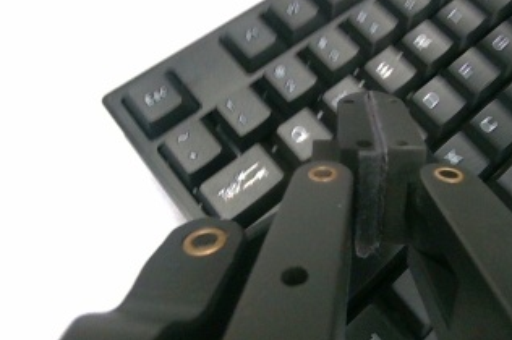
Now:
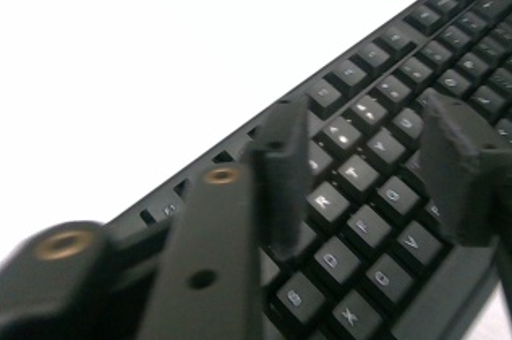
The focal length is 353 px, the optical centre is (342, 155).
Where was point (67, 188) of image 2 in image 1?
[134, 23]
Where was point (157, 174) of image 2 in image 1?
[229, 16]
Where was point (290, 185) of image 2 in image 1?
on the gripper
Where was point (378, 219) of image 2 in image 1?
[485, 65]
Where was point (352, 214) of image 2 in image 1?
[453, 61]
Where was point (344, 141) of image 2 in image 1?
out of view
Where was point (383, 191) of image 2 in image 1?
[490, 38]
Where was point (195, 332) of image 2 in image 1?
on the gripper
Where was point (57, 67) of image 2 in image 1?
out of view
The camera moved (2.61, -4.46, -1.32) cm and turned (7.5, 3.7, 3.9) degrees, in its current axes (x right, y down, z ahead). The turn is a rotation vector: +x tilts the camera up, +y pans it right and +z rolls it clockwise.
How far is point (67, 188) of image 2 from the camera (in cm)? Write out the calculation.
Same point in image 1: (134, 23)
Lens distortion: small
Corrected for the turn = (134, 23) rotated by (-7.5, -3.7, -3.9) degrees = (104, 84)
Parallax in y = 84 - 188 = -104 px
Pixels from centre = 84 - 155 = -71 px
Depth = (focal length · move down - pixels from centre · move ahead) / parallax = (353 · (-4.46) - (-71) · (-1.32)) / (-104) = (-1574.38 - 93.72) / (-104) = -1668.1 / (-104) = 16.0 cm
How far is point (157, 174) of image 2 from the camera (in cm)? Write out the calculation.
Same point in image 1: (229, 16)
Lens distortion: small
Corrected for the turn = (229, 16) rotated by (-7.5, -3.7, -3.9) degrees = (201, 73)
Parallax in y = 73 - 174 = -101 px
Pixels from centre = 73 - 155 = -82 px
Depth = (focal length · move down - pixels from centre · move ahead) / parallax = (353 · (-4.46) - (-82) · (-1.32)) / (-101) = (-1574.38 - 108.24) / (-101) = -1682.62 / (-101) = 16.7 cm
